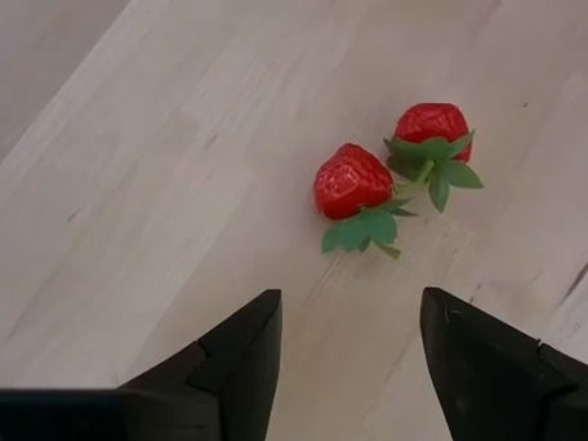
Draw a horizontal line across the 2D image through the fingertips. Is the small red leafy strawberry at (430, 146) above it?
yes

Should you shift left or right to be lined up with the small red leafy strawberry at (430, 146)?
right

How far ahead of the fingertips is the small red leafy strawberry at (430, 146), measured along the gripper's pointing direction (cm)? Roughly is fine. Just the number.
6

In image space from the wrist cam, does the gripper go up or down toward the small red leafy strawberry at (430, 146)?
up

